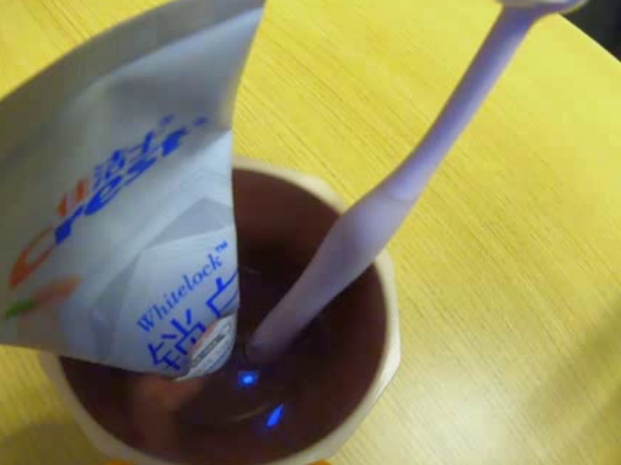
> Camera distance of the point at <508, 181>?
Roughly 0.283 metres.
> How far back from the lens is the point at <385, 122>?
Roughly 0.286 metres.
> Is the point at <108, 335> in front of the point at <335, 116>, as seen from the camera?
Yep.
> Is the camera more than 0.07 metres away from the point at <250, 193>?
Yep.
> Find the depth of the point at <289, 61>.
Roughly 0.298 metres.
